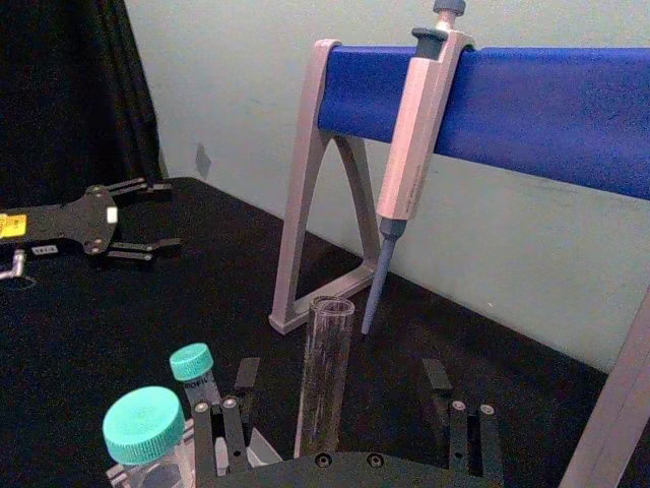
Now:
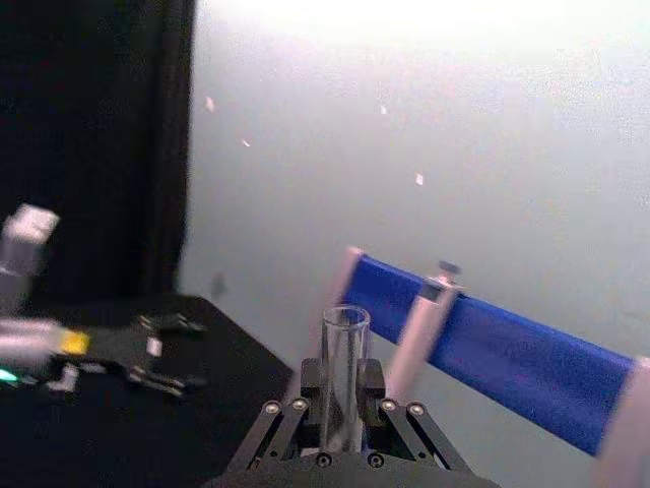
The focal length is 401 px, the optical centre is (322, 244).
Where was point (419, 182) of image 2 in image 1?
out of view
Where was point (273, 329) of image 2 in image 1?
[268, 191]
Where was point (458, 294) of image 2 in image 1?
[465, 44]
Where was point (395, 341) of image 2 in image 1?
[389, 139]
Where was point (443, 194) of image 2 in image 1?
out of view
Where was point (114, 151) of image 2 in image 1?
[35, 27]
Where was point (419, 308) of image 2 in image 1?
[416, 75]
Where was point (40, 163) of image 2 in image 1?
out of view
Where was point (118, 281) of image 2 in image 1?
[100, 182]
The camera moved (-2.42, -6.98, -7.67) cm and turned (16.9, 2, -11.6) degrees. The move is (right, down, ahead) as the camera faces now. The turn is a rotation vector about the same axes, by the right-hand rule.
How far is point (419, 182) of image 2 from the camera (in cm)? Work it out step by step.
Same point in image 1: out of view, so can't triangulate
Depth by eye ≈ 51.3 cm
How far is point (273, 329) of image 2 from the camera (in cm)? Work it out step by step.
Same point in image 1: (268, 191)
Lens distortion: small
Without the rotation = (268, 191) rotated by (-16.9, -2, 11.6) degrees = (253, 298)
Shift in y = 298 − 329 = -31 px
Pixels from centre = 298 − 244 = 54 px
Depth = (focal length × move down − pixels from centre × move ahead) / shift = (401 × (-6.98) − 54 × (-7.67)) / (-31) = (-2798.98 − (-414.18)) / (-31) = -2384.8 / (-31) = 76.9 cm
